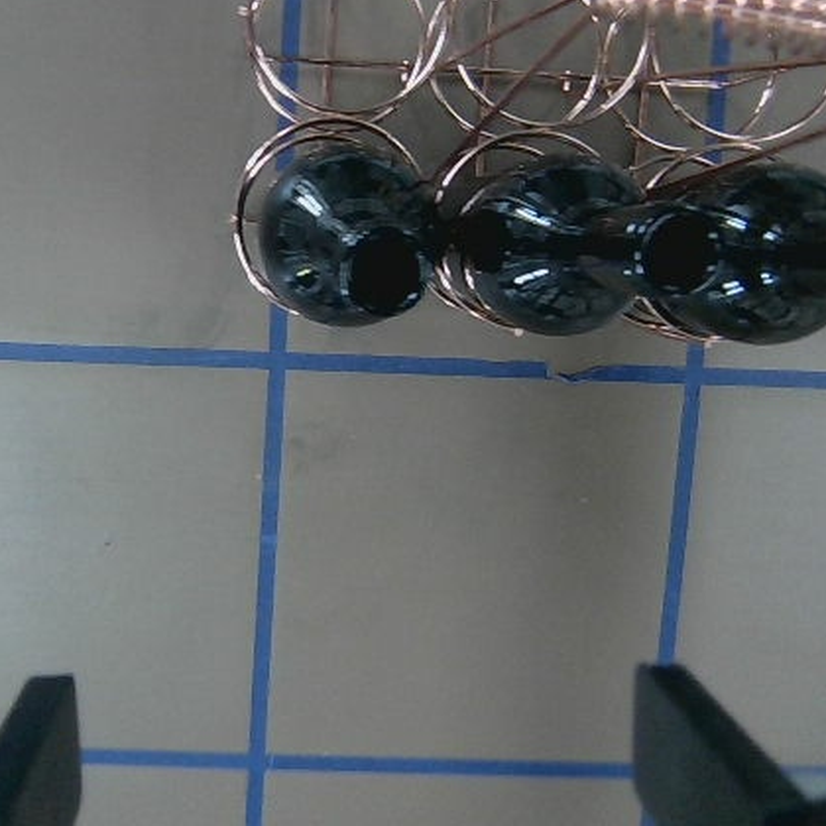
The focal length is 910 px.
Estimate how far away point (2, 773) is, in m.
0.115
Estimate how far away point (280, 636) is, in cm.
53.5
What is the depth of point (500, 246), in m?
0.352
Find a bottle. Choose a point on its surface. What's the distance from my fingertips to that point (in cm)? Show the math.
Where the fingertips would meet: at (348, 683), depth ≈ 16.0 cm
Bottle: at (799, 254), depth ≈ 33.0 cm
Ahead = object depth - fingertip depth = 33.0 - 16.0 = 17.0 cm
Right of the fingertips ≈ 17.5 cm
Down from the fingertips ≈ -9.4 cm
Distance = √(ahead² + right² + down²) = √(17.0² + 17.5² + (-9.4)²) = 26.1 cm
